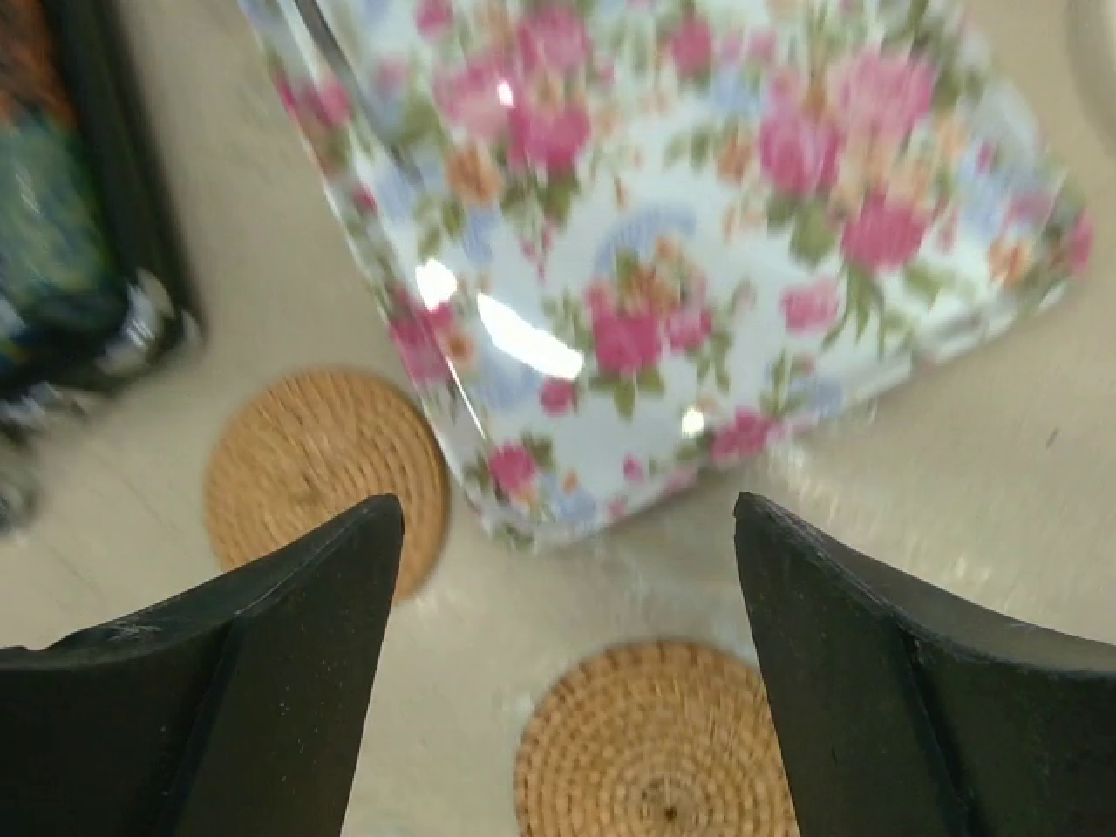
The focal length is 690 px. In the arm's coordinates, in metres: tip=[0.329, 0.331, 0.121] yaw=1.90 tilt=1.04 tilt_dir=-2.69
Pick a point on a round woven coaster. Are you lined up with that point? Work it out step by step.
Round woven coaster: at (326, 440)
Spot straight below the gripper: (619, 518)
Gap right in the image ≈ -0.110 m
Gap up in the image ≈ 0.030 m
Image right, in the arm's axes = (cos(yaw), sin(yaw)) = (cos(1.90), sin(1.90)) = (-0.323, 0.946)
Image up, in the arm's axes = (-sin(yaw), cos(yaw)) = (-0.946, -0.323)
Move = gap right × image right + gap up × image up = -0.110 × (-0.323, 0.946) + 0.030 × (-0.946, -0.323) = (0.007, -0.114) m
Target = tip + move = (0.329, 0.331) + (0.007, -0.114) = (0.336, 0.217) m
Distance to move = √(0.007² + (-0.114)²) = 0.114 m
Lined up (within 0.02 m)? 0.114 ≥ 0.02, so no
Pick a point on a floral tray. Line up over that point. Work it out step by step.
Floral tray: at (656, 234)
Spot straight below the gripper: (619, 518)
Gap right in the image ≈ 0.015 m
Gap up in the image ≈ 0.100 m
Image right, in the arm's axes = (cos(yaw), sin(yaw)) = (cos(1.90), sin(1.90)) = (-0.323, 0.946)
Image up, in the arm's axes = (-sin(yaw), cos(yaw)) = (-0.946, -0.323)
Move = gap right × image right + gap up × image up = 0.015 × (-0.323, 0.946) + 0.100 × (-0.946, -0.323) = (-0.099, -0.018) m
Target = tip + move = (0.329, 0.331) + (-0.099, -0.018) = (0.230, 0.313) m
Distance to move = √((-0.099)² + (-0.018)²) = 0.101 m
Lined up before the move (within 0.02 m)? 0.101 ≥ 0.02, so no
